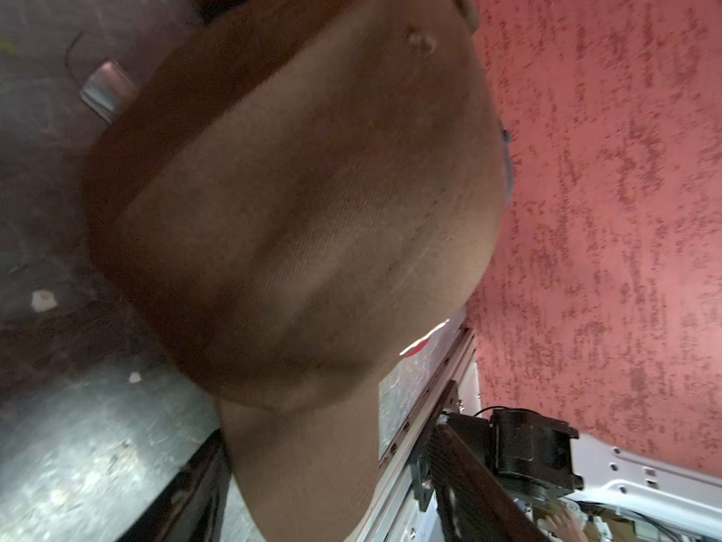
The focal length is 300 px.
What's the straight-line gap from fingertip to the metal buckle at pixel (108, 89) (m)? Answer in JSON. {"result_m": 0.156}
